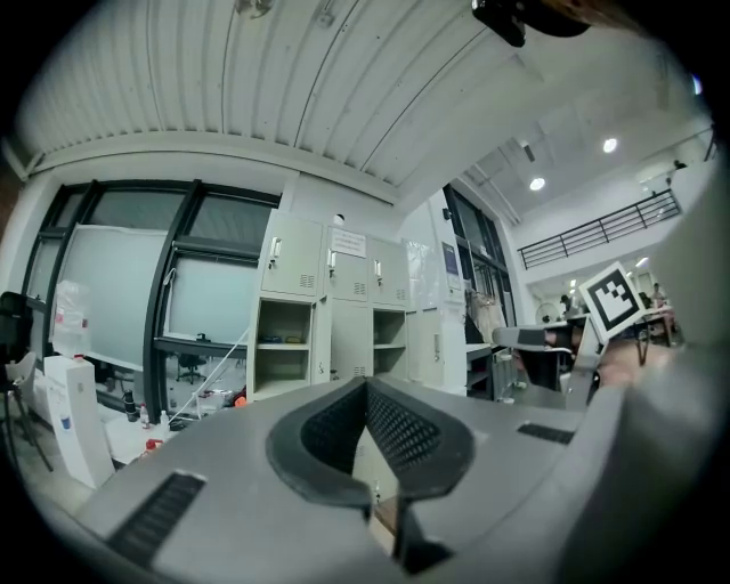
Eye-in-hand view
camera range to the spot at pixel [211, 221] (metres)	1.32
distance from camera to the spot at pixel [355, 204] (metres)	1.69
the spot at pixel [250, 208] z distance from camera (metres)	1.54
